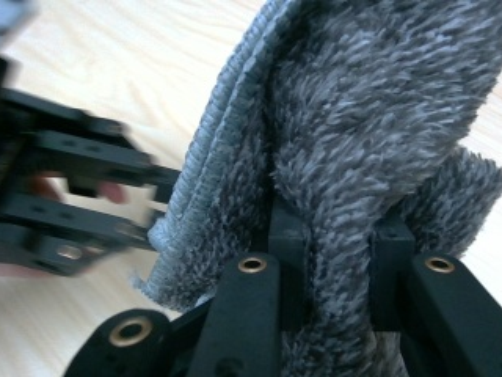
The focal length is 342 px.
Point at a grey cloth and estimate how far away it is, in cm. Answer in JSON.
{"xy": [372, 118], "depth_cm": 7.5}
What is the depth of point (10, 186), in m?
0.148
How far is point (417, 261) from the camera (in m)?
0.071
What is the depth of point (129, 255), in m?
0.241
